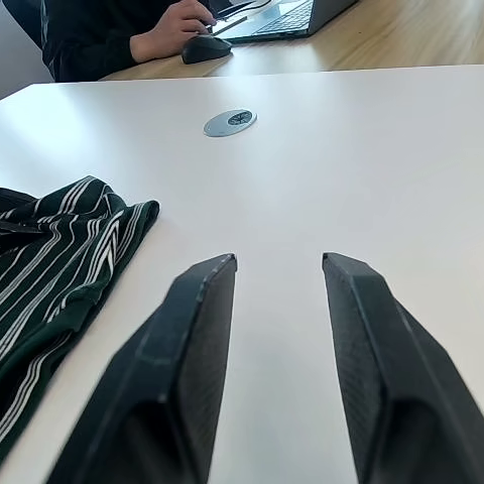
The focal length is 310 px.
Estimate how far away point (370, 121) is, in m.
0.274
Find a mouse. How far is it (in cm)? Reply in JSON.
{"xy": [203, 47], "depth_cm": 57.5}
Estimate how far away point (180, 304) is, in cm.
6.8
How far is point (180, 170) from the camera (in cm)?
29.1
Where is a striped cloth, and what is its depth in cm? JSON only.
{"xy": [19, 305], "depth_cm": 20.6}
